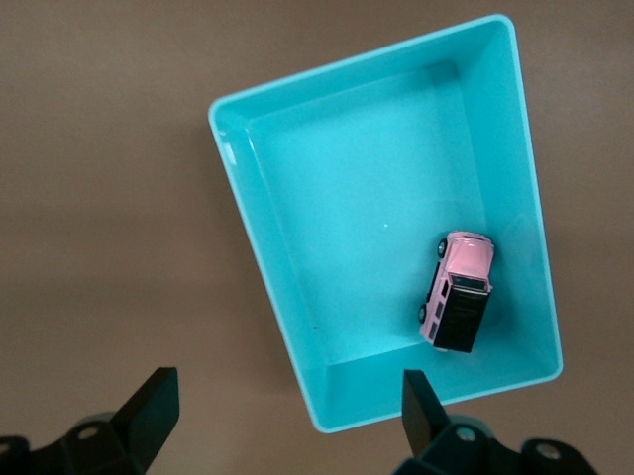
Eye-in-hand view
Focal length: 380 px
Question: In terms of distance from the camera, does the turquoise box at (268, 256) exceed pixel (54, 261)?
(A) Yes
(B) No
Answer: (B)

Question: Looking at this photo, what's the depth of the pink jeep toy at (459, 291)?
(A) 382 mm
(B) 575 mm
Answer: (A)

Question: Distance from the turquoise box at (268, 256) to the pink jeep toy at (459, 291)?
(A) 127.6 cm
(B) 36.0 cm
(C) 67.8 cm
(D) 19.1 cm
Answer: (D)

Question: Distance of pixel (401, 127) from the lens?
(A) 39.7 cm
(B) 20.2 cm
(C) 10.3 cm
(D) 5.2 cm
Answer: (A)

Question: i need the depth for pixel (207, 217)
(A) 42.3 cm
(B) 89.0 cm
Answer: (A)

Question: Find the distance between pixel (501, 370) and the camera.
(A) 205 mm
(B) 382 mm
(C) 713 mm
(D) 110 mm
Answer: (B)

